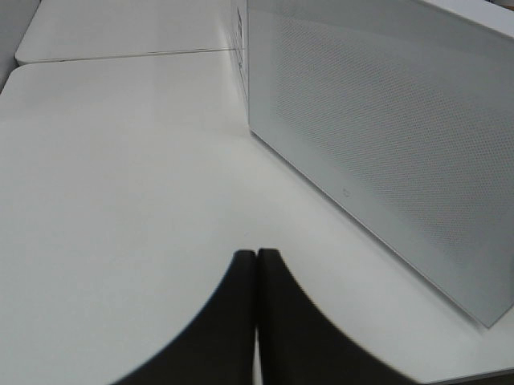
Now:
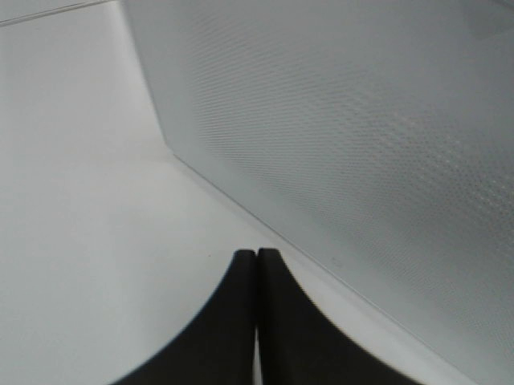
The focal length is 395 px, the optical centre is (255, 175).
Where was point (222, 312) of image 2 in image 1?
on the gripper
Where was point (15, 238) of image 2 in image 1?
[164, 146]
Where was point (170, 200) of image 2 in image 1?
[260, 147]
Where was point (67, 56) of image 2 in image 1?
[215, 64]
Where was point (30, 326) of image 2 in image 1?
[162, 189]
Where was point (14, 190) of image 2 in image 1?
[168, 123]
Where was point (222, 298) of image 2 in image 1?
on the gripper
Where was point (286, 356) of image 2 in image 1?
on the gripper
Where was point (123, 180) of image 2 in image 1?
[233, 131]
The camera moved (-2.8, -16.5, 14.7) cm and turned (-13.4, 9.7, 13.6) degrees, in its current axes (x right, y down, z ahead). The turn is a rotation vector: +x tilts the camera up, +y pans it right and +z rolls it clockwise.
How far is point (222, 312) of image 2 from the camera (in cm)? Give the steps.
Match in image 1: it moves with the camera, so can't triangulate
Depth ≈ 8.2 cm
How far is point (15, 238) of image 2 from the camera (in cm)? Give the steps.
Match in image 1: (164, 146)
Lens distortion: small
Corrected for the turn = (164, 146) rotated by (13.4, -9.7, -13.6) degrees = (68, 79)
Shift in y = 79 - 238 = -159 px
Pixels from centre = 79 - 175 = -96 px
Depth = (focal length * move down - pixels from centre * move ahead) / shift = (395 * (-16.5) - (-96) * 14.7) / (-159) = (-6517.5 - (-1411.2)) / (-159) = -5106.3 / (-159) = 32.1 cm
